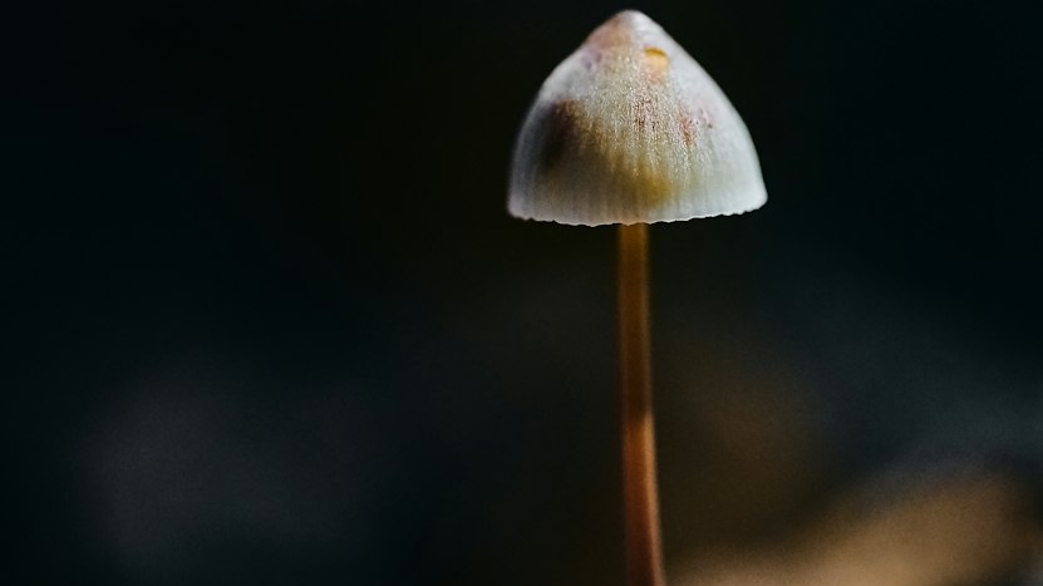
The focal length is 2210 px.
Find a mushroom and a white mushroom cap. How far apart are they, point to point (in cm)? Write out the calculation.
Mushroom: at (636, 177), depth ≈ 11.7 cm
White mushroom cap: at (633, 137), depth ≈ 11.7 cm
Offset across the image ≈ 0.2 cm
Depth offset = 11.7 - 11.7 = 0.0 cm
Distance = √(offset across the image² + depth offset²) = √(0.2² + 0.0²) = 0.2 cm
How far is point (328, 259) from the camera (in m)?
0.171
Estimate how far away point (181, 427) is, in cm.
16.5
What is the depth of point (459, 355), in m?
0.170
